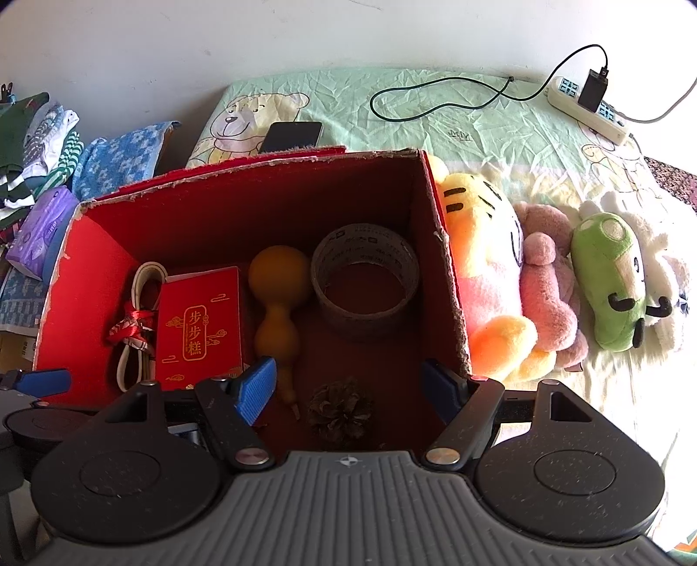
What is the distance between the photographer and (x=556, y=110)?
0.43 metres

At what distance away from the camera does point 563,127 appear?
1.333 ft

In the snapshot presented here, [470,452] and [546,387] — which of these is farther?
[546,387]

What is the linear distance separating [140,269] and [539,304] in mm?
355

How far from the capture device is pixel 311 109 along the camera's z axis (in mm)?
434

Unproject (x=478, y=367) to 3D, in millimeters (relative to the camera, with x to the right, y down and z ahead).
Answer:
(76, 52, 175)

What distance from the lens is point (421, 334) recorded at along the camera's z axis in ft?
0.80

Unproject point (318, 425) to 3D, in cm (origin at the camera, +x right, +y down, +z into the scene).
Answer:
(-2.3, 10.7, 22.1)

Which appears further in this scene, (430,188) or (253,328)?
(253,328)

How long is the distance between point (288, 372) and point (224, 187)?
150mm

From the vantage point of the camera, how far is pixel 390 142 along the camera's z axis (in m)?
0.39

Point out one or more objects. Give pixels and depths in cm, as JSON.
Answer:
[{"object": "pine cone", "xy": [340, 412], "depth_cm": 21.5}, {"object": "red cardboard box", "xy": [440, 244], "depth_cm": 16.6}, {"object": "orange tiger", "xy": [484, 270], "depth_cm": 20.7}, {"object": "phone", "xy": [292, 135], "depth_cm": 39.1}, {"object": "tape roll", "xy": [366, 279], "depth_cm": 30.0}, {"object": "brown gourd", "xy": [275, 296], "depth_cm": 25.4}]

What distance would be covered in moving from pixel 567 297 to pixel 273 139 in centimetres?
38.4

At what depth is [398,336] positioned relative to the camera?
26.9 cm

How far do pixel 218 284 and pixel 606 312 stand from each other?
34.3cm

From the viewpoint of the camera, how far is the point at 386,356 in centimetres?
26.3

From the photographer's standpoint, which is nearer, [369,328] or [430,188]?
[430,188]

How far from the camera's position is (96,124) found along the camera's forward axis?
51.9 cm
